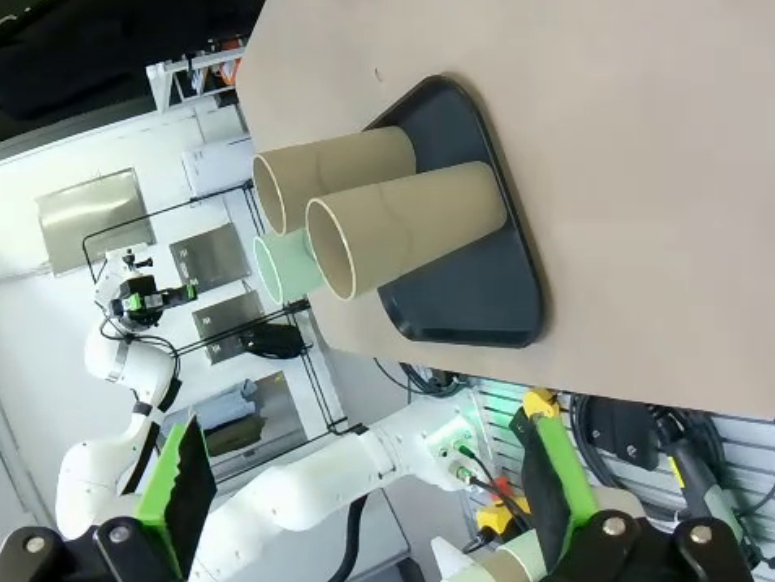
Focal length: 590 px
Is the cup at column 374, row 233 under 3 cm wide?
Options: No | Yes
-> No
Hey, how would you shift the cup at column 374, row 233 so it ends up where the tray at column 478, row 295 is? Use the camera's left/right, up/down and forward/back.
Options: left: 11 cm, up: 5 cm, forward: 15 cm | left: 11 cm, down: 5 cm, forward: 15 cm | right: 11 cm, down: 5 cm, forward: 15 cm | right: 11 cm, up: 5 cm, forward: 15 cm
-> right: 11 cm, down: 5 cm, forward: 15 cm
